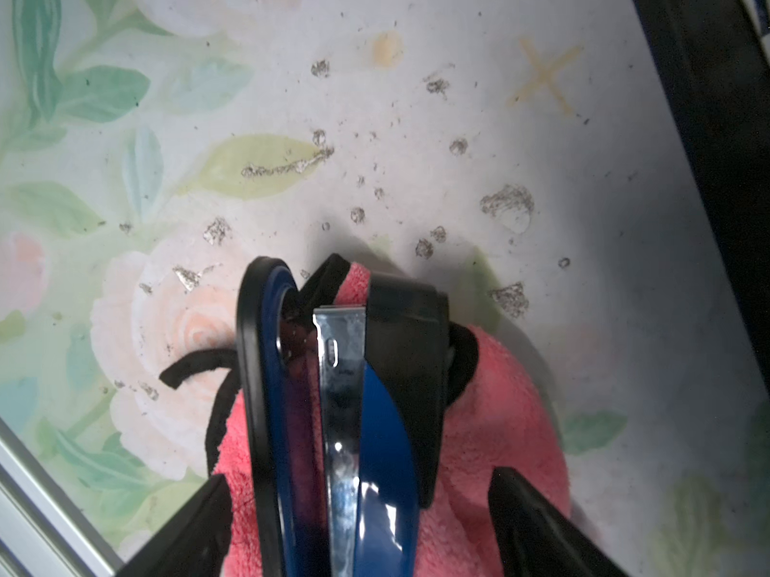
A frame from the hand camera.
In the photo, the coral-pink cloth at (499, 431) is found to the right of the gripper.
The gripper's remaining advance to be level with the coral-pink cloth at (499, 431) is 1.4 cm.
